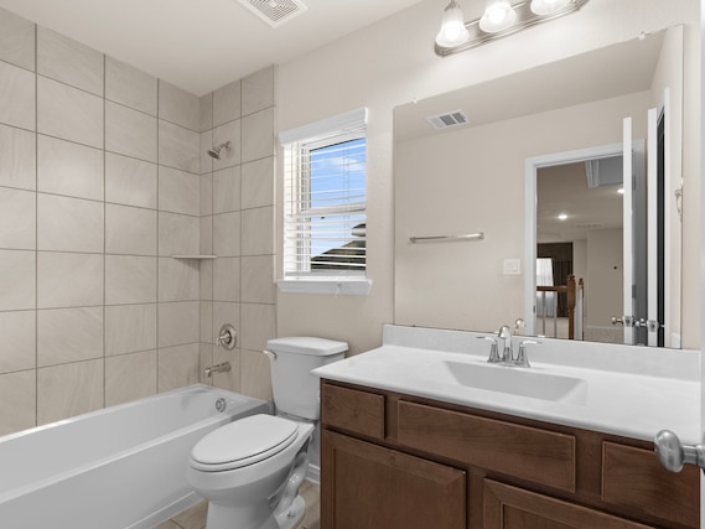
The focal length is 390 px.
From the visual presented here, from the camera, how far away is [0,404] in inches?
78.5

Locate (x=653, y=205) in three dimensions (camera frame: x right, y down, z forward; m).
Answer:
(1.05, -0.21, 1.32)

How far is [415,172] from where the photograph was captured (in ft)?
6.07

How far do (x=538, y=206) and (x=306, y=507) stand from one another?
1780mm

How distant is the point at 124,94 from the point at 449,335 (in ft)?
7.90

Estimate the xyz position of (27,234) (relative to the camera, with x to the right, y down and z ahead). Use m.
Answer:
(-1.67, -0.15, 2.08)

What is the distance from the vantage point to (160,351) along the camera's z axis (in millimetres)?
2642

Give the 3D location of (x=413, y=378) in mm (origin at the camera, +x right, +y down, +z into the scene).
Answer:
(208, 388, 1324)

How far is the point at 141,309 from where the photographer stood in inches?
100

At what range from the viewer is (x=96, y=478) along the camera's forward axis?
1.68m

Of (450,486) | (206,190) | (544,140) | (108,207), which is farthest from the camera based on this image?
(206,190)

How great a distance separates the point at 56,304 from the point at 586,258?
2.60 m

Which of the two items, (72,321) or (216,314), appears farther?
(216,314)

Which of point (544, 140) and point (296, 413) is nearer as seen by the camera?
point (544, 140)

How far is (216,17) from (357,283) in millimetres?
1519

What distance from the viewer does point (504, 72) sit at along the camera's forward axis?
1602 millimetres

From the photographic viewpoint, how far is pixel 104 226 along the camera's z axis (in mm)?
2384

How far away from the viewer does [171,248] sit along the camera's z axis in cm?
272

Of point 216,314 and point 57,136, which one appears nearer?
point 57,136

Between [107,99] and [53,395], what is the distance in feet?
5.62

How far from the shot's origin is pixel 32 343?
82.5 inches

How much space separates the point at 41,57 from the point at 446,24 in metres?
2.09

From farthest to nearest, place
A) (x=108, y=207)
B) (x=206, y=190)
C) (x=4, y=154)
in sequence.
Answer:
(x=206, y=190) → (x=108, y=207) → (x=4, y=154)
